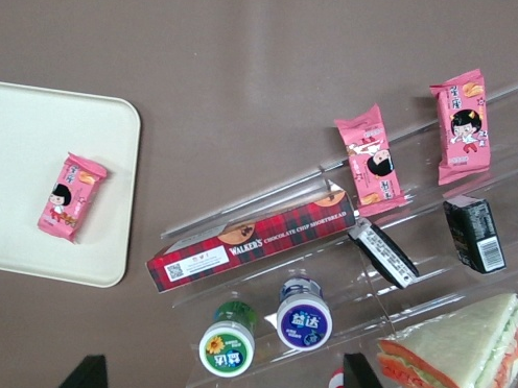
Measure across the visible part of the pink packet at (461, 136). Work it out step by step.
Real size ~ 11.5 cm
Edges: (456, 77), (465, 176)
Apparent size = sqrt((465 - 456)**2 + (176 - 77)**2) = 99 px
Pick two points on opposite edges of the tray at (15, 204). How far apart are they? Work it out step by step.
Real size ~ 27.0 cm
Edges: (6, 270), (32, 86)
Apparent size = sqrt((32 - 6)**2 + (270 - 86)**2) = 186 px
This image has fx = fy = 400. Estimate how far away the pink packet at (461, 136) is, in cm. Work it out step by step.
Depth = focal length * real size / apparent size = 400 * 11.5 / 99 = 46.5 cm
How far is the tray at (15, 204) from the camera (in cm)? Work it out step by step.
Depth = focal length * real size / apparent size = 400 * 27.0 / 186 = 58.1 cm
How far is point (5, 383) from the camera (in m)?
0.622
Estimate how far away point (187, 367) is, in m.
0.594
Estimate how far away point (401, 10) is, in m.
0.507
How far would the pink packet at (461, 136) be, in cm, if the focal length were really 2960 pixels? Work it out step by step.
Depth = focal length * real size / apparent size = 2960 * 11.5 / 99 = 343.8 cm
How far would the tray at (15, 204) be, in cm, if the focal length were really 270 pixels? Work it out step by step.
Depth = focal length * real size / apparent size = 270 * 27.0 / 186 = 39.2 cm
